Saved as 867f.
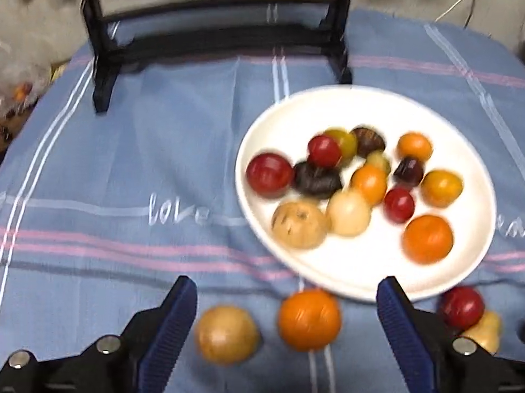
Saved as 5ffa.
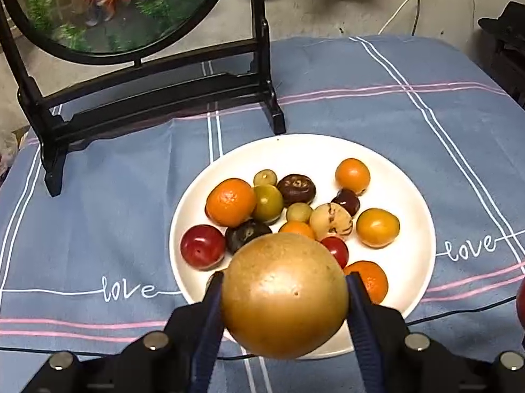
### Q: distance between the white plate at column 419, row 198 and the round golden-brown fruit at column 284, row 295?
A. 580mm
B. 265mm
B

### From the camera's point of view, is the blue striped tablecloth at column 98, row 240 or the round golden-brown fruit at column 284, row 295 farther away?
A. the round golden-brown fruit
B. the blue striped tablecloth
B

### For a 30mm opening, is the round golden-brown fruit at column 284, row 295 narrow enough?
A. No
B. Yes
A

